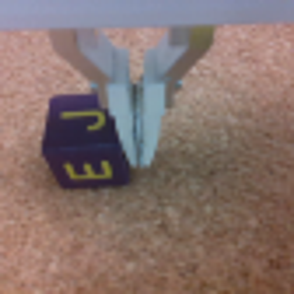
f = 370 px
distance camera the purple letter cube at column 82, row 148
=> 23.9 centimetres
